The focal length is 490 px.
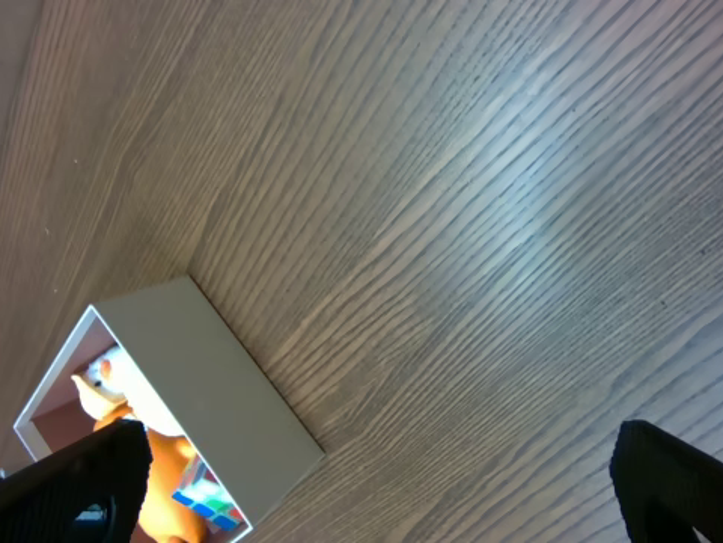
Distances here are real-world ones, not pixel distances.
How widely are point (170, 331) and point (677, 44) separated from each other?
0.36 m

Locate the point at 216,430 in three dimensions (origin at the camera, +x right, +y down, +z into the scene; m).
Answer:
(-0.101, 0.111, 0.343)

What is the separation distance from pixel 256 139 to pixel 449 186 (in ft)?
0.49

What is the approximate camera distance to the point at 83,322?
1.175 ft

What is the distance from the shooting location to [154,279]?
0.45 m

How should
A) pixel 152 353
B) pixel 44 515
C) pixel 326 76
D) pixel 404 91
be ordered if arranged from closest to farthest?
pixel 44 515, pixel 404 91, pixel 326 76, pixel 152 353

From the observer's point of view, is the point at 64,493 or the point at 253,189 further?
the point at 253,189

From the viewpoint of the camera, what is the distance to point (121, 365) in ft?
1.31

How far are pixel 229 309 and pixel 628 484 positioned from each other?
0.36 meters

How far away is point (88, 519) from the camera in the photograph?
8.2cm

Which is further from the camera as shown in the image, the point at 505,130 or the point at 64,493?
the point at 505,130

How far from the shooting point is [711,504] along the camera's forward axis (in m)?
0.07

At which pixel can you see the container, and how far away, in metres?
(211,376), 0.371 metres

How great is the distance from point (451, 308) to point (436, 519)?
6.55 inches

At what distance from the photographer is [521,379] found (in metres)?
0.31

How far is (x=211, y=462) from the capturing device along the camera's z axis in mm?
326

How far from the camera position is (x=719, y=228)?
0.24m

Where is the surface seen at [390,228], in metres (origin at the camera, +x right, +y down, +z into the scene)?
(0.020, -0.029, 0.327)
